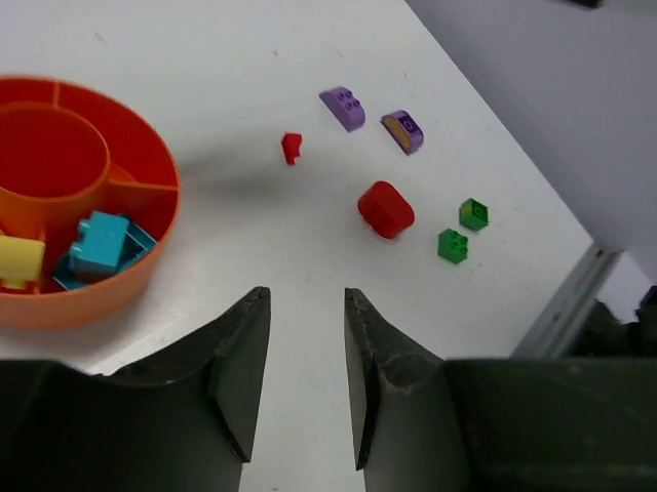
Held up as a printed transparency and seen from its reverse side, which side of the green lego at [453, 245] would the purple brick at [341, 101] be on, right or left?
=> Right.
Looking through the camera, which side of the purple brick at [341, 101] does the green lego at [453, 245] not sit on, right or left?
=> Left.
